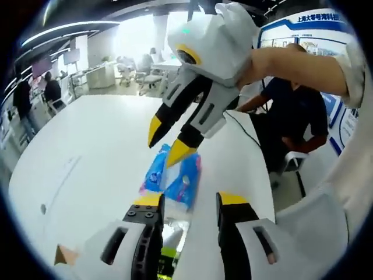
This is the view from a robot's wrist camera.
depth to the surface at column 188, row 222 = 7.7 in
the white table at pixel column 87, row 151 range from camera = 11.3 in
range to the surface at column 113, row 145 = 12.8 in
sensor-to-surface at column 177, row 131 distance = 15.8 in
how much farther the surface at column 262, row 183 is than the surface at column 232, row 48 = 7.7 in
sensor-to-surface at column 170, row 78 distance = 81.4 in
viewer distance to the surface at column 211, row 154 = 13.3 in
point-to-point distance the white table at pixel column 87, row 151–the surface at column 188, row 222 = 14.0 in
